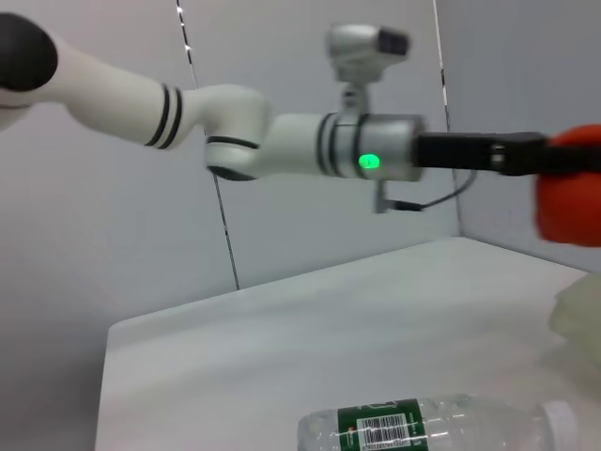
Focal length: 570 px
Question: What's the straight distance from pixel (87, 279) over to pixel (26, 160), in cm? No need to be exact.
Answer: My estimate is 19 cm.

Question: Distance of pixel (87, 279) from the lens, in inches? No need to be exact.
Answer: Around 34 in.

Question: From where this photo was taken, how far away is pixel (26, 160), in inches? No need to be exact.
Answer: Depth: 32 in.

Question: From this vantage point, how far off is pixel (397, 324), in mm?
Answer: It's roughly 666 mm from the lens.

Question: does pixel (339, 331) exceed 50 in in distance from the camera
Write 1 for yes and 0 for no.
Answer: 0

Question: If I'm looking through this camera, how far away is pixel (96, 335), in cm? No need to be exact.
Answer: About 87 cm.

